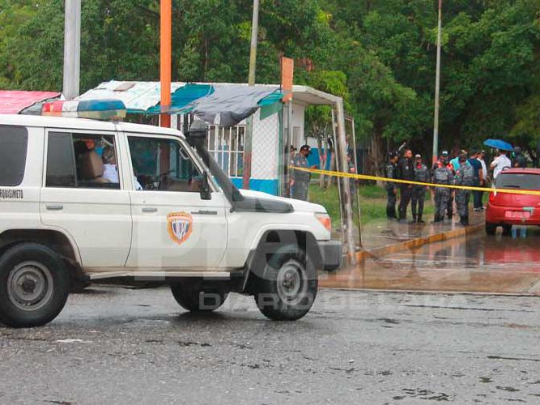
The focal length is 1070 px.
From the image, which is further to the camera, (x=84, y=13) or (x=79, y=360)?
(x=84, y=13)

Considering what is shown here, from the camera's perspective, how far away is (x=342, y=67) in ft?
136

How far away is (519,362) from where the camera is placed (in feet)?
27.1

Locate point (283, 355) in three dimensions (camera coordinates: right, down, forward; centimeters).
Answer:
(11, 121, 842)

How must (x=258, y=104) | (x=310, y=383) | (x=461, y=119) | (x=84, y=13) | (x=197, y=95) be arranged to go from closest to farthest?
(x=310, y=383)
(x=258, y=104)
(x=197, y=95)
(x=84, y=13)
(x=461, y=119)

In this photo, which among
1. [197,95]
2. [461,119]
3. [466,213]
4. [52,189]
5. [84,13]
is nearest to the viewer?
[52,189]

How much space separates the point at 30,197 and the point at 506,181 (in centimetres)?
1695

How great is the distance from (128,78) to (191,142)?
22.1 metres

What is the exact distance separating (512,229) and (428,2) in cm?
1945

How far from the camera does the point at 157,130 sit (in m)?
10.2

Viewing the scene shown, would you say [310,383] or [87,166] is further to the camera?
[87,166]

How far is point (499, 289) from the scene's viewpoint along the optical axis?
581 inches

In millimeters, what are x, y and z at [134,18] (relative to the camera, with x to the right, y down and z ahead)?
(-4010, -5468, 31927)

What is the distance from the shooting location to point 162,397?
6873 mm

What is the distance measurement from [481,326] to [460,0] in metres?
36.4

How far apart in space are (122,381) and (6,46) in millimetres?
39598

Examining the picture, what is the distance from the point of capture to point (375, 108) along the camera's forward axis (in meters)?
44.9

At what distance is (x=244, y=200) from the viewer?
10388 millimetres

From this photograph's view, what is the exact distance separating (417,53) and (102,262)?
3638cm

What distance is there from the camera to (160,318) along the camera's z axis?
10634mm

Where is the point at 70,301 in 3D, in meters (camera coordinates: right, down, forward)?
(-2.23, 1.11, 12.06)

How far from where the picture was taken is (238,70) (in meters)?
32.9

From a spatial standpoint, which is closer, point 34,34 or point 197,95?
point 197,95
